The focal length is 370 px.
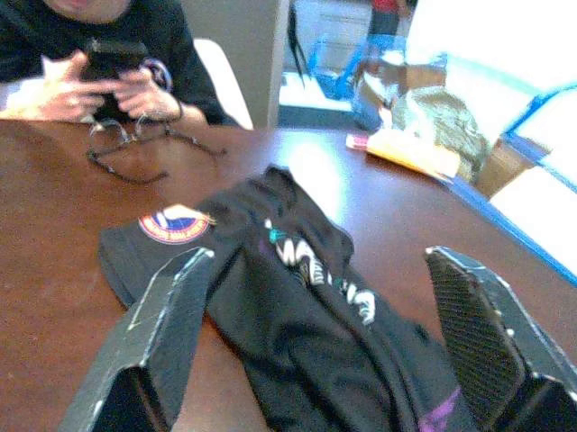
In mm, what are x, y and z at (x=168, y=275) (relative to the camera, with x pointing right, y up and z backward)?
(-29, -15, -89)

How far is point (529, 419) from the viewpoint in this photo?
69mm

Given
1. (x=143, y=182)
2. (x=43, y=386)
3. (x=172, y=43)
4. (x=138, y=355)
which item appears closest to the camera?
(x=138, y=355)

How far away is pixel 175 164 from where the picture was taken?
19.72 inches

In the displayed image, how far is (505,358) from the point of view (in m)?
0.074

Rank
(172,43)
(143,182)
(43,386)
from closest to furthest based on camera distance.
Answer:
1. (43,386)
2. (143,182)
3. (172,43)

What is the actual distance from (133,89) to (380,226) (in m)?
0.414

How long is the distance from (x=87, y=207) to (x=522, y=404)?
42.3cm

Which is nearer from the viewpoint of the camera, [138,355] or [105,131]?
[138,355]

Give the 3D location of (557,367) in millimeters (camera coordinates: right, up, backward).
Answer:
(48, -27, -65)

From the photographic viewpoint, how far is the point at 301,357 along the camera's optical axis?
0.846 feet

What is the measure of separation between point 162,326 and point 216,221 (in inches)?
13.01

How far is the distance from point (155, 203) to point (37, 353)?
0.636 ft

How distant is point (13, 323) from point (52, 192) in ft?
0.591

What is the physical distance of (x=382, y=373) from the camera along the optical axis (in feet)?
0.795

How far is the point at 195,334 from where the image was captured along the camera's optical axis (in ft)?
0.300

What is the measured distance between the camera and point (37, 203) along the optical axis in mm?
390

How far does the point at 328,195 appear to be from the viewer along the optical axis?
51.2 centimetres

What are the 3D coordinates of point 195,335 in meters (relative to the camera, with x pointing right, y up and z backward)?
(-0.024, -0.030, -0.091)

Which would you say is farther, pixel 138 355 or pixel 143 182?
pixel 143 182

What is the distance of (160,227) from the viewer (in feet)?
1.252

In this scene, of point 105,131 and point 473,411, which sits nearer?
point 473,411
